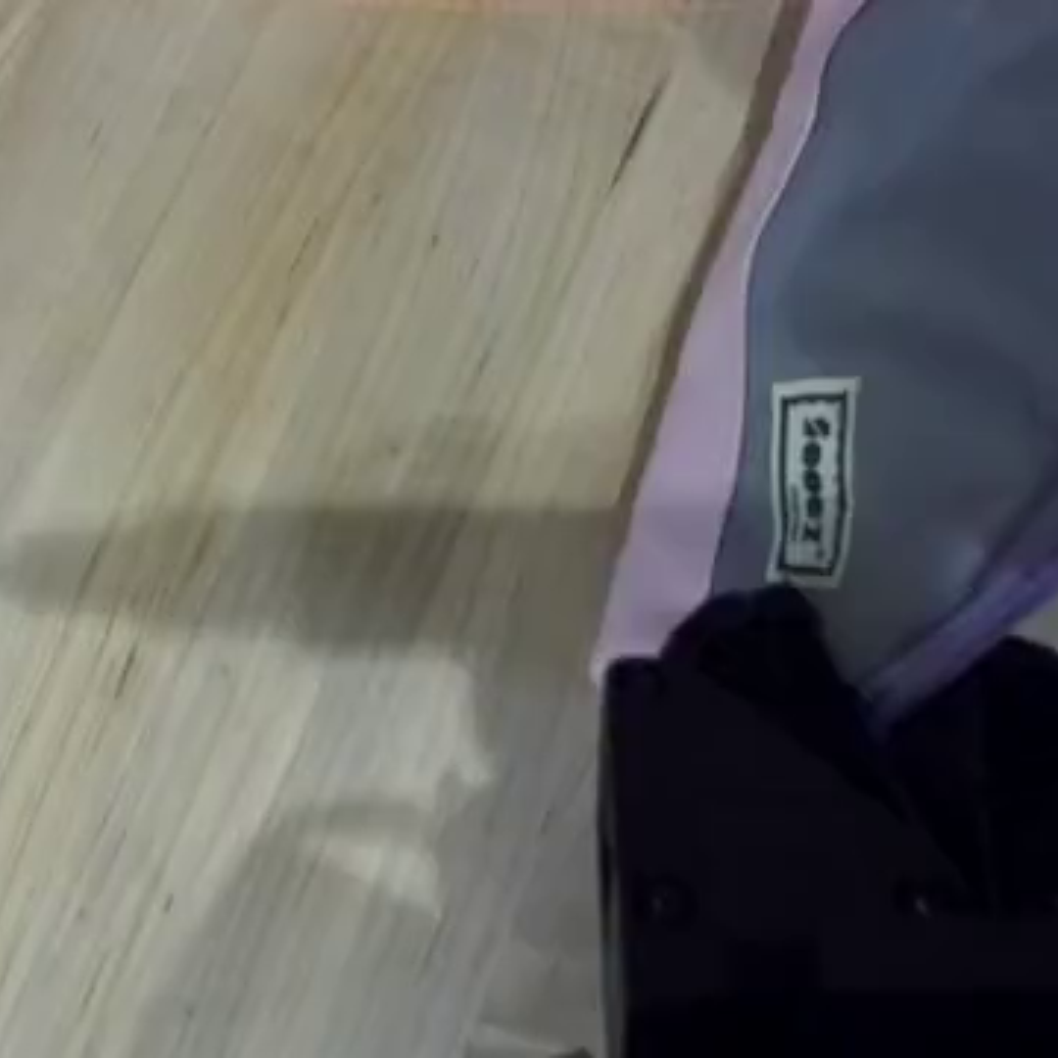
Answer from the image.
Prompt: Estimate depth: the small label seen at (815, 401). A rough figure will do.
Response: 0.19 m from the camera.

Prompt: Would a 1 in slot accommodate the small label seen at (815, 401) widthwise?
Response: Yes.

